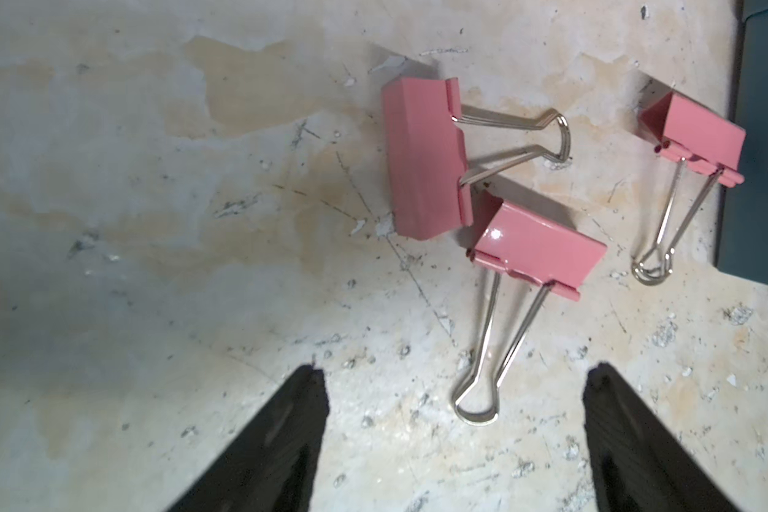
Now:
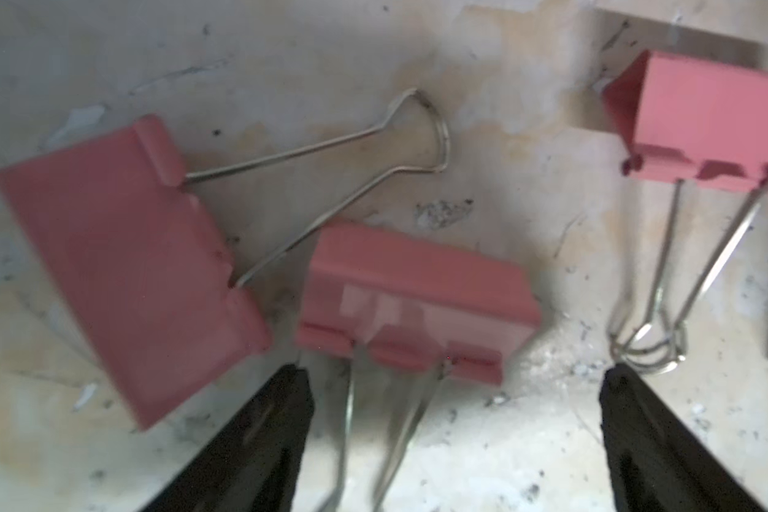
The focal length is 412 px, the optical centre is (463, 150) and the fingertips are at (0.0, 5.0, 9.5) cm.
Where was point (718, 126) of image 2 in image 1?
[699, 137]
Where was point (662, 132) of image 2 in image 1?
[676, 133]
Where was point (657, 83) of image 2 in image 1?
[675, 108]
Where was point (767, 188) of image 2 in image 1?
[718, 175]
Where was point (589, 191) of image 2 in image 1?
[627, 167]
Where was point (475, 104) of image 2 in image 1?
[578, 105]
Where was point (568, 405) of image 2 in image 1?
[607, 297]
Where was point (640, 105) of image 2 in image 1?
[667, 117]
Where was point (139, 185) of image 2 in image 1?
[442, 113]
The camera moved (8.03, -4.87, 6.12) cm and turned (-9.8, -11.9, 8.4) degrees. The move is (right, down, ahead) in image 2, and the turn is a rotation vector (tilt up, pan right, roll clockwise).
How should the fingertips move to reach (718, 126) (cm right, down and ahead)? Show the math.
Match in image 1: (699, 137)
Lens distortion: small
Corrected for the turn = (699, 137) rotated by (9.8, 11.9, -8.4) degrees = (829, 8)
Parallax in y = 8 − 126 = -118 px
Pixels from centre = 8 − 150 = -142 px
Depth = (focal length × move down − pixels from centre × move ahead) ÷ parallax = (412 × (-4.87) − (-142) × 6.12) ÷ (-118) = (-2006.44 − (-869.04)) ÷ (-118) = -1137.4 ÷ (-118) = 9.6 cm
Right of the camera = (x − centre x) × depth ÷ focal length = (718 − 463) × 9.6 ÷ 412 = 5.9 cm
Down from the camera = (y − centre y) × depth ÷ focal length = (126 − 150) × 9.6 ÷ 412 = -0.6 cm
Offset = (right, down, depth) − fingertips = (5.9, -0.6, 9.6) − (0.0, 5.0, 9.5) = (5.9, -5.6, 0.1) cm
Between the fingers? no
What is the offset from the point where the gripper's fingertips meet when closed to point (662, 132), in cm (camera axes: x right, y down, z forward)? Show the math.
Match in image 1: (676, 133)
Lens distortion: small
Corrected for the turn = (676, 133) rotated by (9.8, 11.9, -8.4) degrees = (797, 9)
Parallax in x = 797 − 662 = 135 px
Pixels from centre = 797 − 463 = 334 px
Depth = (focal length × move right − pixels from centre × move ahead) ÷ parallax = (412 × 8.03 − 334 × 6.12) ÷ 135 = (3308.36 − 2044.08) ÷ 135 = 1264.28 ÷ 135 = 9.4 cm
Right of the camera = (x − centre x) × depth ÷ focal length = (662 − 463) × 9.4 ÷ 412 = 4.5 cm
Down from the camera = (y − centre y) × depth ÷ focal length = (132 − 150) × 9.4 ÷ 412 = -0.4 cm
Offset = (right, down, depth) − fingertips = (4.5, -0.4, 9.4) − (0.0, 5.0, 9.5) = (4.5, -5.4, -0.1) cm
Between the fingers? no
